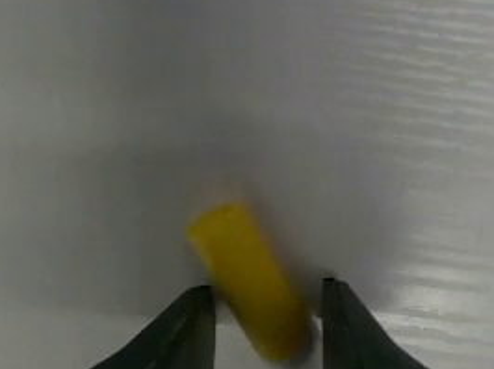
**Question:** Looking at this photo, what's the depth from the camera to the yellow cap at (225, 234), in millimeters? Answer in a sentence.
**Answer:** The camera sees the yellow cap at (225, 234) at a depth of 137 millimeters.

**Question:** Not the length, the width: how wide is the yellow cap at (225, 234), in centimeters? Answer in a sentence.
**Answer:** Side to side, the width of the yellow cap at (225, 234) is about 1.2 centimeters.

